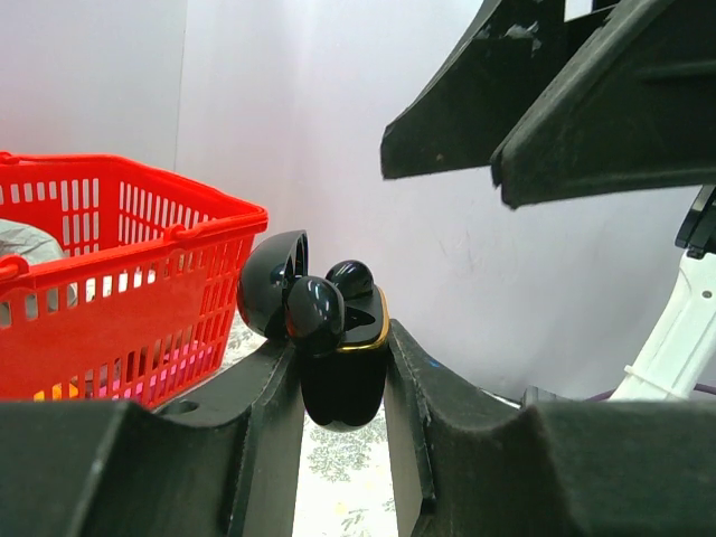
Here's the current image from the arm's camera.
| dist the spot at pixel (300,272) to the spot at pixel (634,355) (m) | 0.70 |
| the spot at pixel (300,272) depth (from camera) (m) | 0.13 |
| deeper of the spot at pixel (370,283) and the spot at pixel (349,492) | spot at pixel (349,492) |
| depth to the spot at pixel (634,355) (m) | 0.66 |
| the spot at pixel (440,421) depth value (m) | 0.06 |
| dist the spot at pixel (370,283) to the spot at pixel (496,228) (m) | 0.59 |
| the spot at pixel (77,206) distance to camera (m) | 0.63 |
